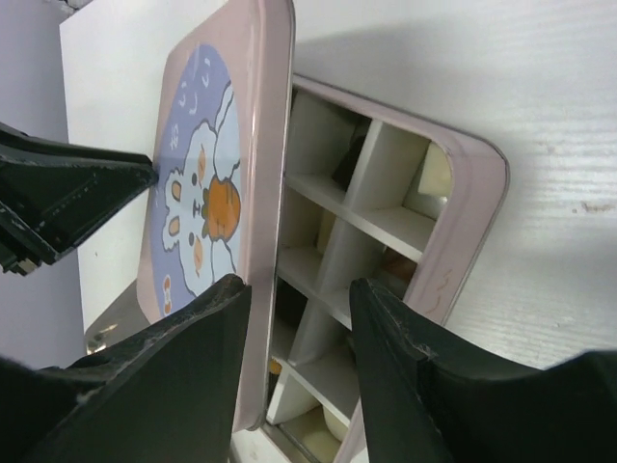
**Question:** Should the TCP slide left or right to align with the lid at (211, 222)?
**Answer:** Left

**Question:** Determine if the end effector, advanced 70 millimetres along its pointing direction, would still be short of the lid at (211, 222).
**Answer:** No

